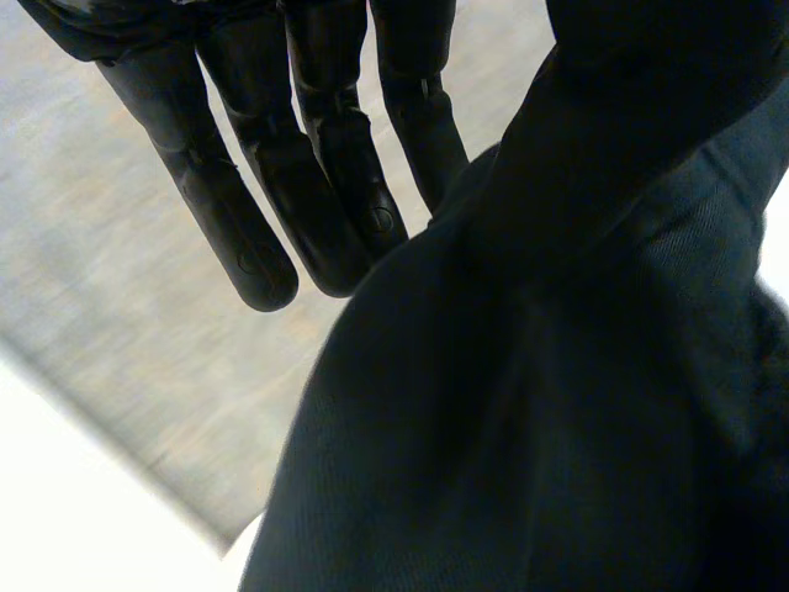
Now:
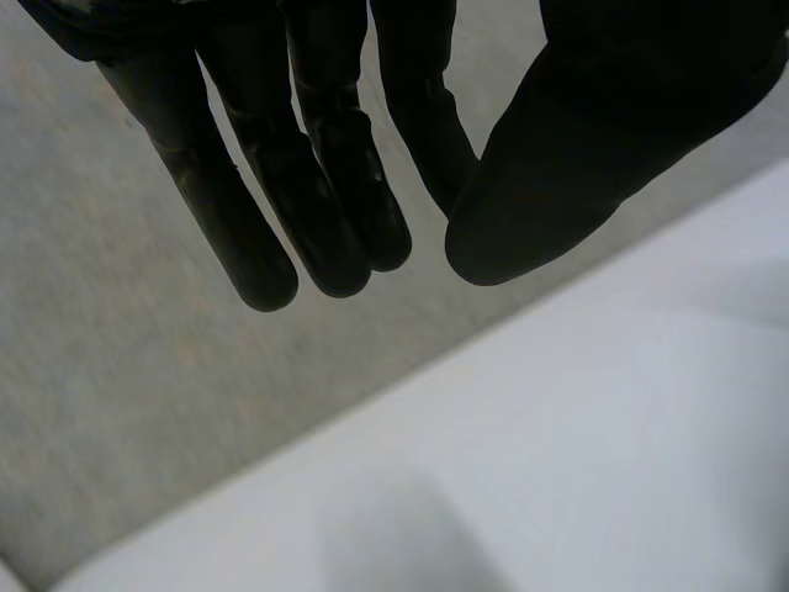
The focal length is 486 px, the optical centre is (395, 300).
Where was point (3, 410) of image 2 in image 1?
[166, 400]
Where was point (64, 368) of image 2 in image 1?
[204, 358]
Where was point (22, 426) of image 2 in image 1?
[183, 411]
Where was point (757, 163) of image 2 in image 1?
out of view
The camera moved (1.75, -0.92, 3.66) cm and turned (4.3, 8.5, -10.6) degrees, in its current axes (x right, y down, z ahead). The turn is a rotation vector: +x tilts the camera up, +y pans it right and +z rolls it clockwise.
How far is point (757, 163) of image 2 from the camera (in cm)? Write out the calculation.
In image 1: out of view, so can't triangulate
Estimated depth ≈ 68.0 cm
